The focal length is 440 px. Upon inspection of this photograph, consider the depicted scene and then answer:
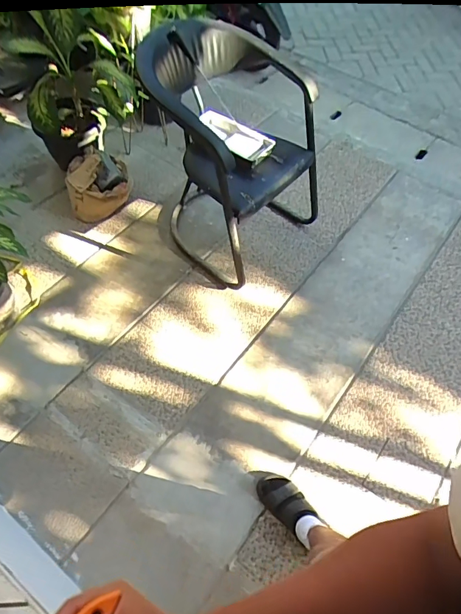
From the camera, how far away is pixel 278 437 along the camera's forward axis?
1548mm

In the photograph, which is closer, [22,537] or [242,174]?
[22,537]

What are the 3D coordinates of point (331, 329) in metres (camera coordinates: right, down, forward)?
(0.424, 0.096, 1.823)

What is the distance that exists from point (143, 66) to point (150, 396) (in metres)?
1.131

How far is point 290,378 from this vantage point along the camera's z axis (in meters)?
1.678

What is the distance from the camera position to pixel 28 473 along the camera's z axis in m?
1.446

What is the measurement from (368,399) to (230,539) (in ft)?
2.350

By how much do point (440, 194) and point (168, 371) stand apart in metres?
1.873

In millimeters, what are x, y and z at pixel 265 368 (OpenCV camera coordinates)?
(136, 241, 1697)

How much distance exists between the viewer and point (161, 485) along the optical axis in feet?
4.713

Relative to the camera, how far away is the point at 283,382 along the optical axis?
166.1cm

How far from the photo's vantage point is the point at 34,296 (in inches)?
71.89

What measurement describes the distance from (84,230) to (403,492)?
1745mm

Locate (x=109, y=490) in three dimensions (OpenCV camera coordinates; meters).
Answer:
(-0.395, 0.597, 1.417)

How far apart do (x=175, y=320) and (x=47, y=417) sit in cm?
59.9

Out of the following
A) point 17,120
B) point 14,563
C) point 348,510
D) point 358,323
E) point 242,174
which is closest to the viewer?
point 14,563

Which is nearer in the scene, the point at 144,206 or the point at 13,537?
the point at 13,537

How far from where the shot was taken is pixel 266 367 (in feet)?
5.572

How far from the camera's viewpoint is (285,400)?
1.624 meters

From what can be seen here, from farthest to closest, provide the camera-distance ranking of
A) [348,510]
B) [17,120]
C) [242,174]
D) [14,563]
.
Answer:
[17,120]
[242,174]
[348,510]
[14,563]

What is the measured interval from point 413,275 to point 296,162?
0.836m

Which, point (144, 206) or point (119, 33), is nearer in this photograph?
point (119, 33)

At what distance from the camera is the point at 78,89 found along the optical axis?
1.998 metres
